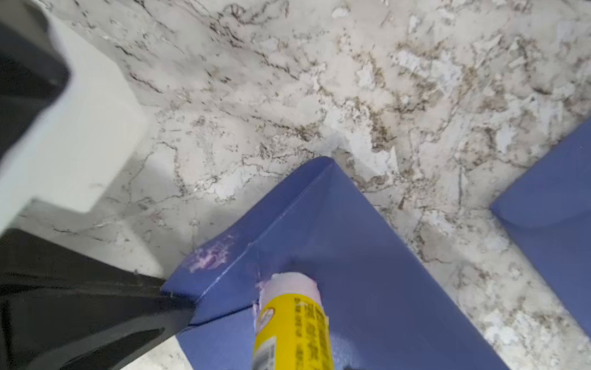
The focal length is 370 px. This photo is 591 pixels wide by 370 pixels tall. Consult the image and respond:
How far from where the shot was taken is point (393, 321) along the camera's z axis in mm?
146

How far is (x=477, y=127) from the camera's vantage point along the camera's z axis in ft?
0.553

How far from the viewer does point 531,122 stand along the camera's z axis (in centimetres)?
16.7

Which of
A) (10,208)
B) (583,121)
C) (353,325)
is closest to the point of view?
(10,208)

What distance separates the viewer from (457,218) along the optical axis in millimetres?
171

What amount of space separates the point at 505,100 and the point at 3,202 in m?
0.184

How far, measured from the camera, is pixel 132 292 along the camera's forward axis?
0.460ft

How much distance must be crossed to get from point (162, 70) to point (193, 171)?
4.8cm

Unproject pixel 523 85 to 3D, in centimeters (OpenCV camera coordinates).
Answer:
(10.1, -4.1, 16.7)

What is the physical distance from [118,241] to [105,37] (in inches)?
3.65

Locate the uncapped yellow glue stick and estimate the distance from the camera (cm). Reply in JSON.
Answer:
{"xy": [292, 354], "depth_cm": 8.4}

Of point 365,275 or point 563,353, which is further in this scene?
point 563,353

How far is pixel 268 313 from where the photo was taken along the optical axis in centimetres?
10.3

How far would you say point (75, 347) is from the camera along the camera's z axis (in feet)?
0.372

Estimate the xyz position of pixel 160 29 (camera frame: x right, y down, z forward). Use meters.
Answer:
(-0.064, -0.069, 0.173)

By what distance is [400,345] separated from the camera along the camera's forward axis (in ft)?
0.479

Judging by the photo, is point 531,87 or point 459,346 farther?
point 531,87
